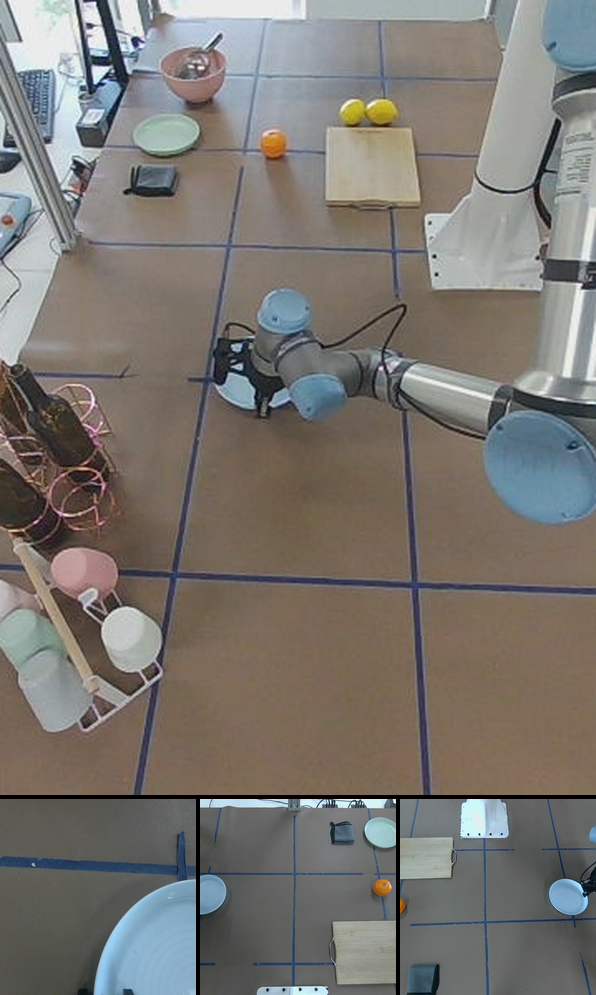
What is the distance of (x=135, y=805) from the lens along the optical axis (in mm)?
192

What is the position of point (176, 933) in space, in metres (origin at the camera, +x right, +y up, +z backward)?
(0.068, -0.032, -0.166)

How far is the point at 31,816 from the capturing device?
0.177 meters

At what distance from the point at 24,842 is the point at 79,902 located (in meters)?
0.075

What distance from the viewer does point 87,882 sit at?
17.2cm

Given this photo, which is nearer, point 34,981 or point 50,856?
point 34,981

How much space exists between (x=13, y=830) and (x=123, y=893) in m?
0.116

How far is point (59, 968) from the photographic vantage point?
6.13 inches

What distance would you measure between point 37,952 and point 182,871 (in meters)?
0.152

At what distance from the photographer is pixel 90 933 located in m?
0.164

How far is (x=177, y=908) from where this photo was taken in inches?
6.59

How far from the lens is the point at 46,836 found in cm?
17.5

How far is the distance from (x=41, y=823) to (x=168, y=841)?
124 mm

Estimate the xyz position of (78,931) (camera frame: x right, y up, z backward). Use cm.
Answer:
(-1.7, -3.0, -16.3)

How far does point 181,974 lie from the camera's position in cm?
16.0

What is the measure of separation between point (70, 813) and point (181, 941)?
0.506 ft

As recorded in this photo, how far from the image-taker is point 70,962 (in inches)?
6.20

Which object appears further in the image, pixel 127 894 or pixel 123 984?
pixel 127 894

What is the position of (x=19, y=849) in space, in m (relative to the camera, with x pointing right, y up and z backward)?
(-0.071, 0.043, -0.170)

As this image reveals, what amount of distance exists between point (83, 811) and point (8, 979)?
0.164m
